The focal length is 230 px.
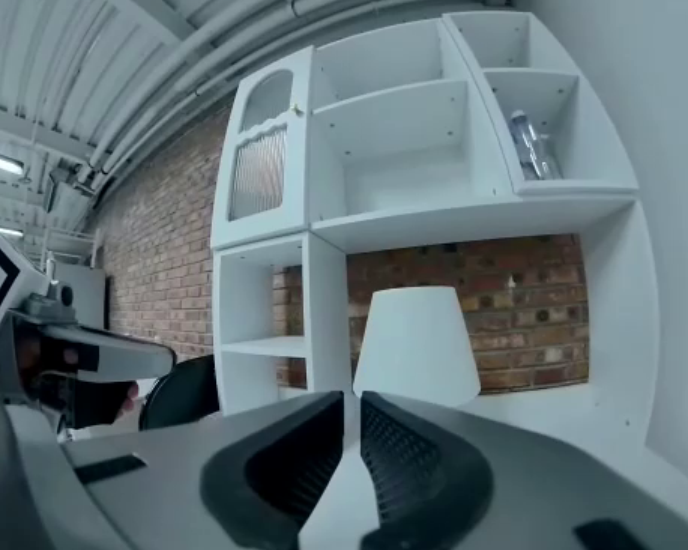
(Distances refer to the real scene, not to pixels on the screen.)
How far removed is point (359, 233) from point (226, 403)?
21.32 inches

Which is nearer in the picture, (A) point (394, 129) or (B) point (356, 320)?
(A) point (394, 129)

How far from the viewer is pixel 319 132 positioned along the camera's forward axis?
0.547 m

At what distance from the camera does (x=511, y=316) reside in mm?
551

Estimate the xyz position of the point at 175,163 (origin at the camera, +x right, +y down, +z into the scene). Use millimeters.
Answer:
(-1203, -802, 1332)

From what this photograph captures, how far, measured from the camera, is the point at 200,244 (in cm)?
105.6

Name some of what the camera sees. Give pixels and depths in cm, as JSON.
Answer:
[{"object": "lamp", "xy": [416, 341], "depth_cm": 29.6}]

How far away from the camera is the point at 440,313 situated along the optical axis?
30.8 centimetres

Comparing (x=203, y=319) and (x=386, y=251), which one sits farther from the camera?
(x=203, y=319)

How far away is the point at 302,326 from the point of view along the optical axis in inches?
31.04

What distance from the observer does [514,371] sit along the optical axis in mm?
525

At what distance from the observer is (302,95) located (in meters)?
0.514

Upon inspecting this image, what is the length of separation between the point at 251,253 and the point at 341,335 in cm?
31.5

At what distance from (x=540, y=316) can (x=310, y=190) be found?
27.83 inches

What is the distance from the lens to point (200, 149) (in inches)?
47.80

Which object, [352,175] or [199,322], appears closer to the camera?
[352,175]

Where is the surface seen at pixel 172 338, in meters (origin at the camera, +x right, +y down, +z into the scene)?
(-0.963, 0.345, 1.076)

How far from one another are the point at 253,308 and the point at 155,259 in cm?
113.0
